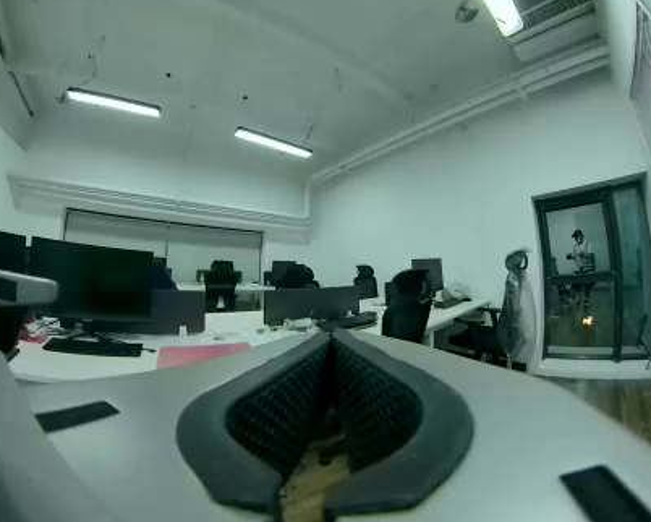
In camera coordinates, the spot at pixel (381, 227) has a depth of 362 centimeters.
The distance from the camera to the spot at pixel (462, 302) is 238 centimeters.
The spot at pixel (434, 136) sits 279 centimeters from the camera.
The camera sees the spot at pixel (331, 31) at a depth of 183 centimeters.
